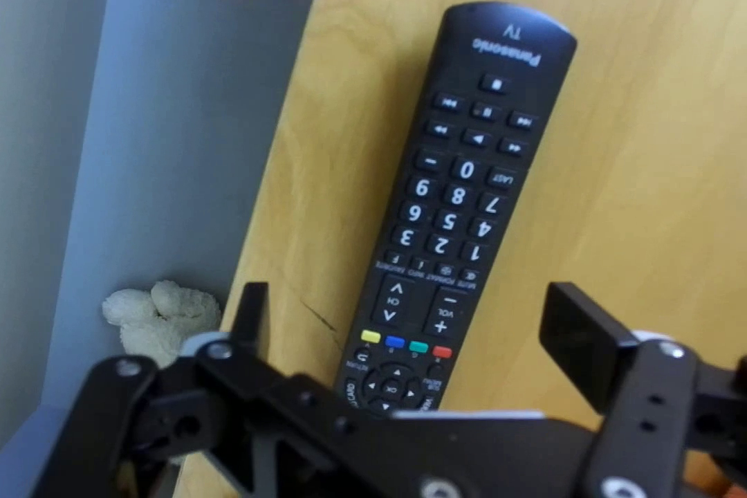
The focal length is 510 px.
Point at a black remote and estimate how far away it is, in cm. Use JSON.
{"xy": [502, 49], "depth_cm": 18.2}
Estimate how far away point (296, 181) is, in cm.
22.5
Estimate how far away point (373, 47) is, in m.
0.21
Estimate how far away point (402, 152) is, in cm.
20.0
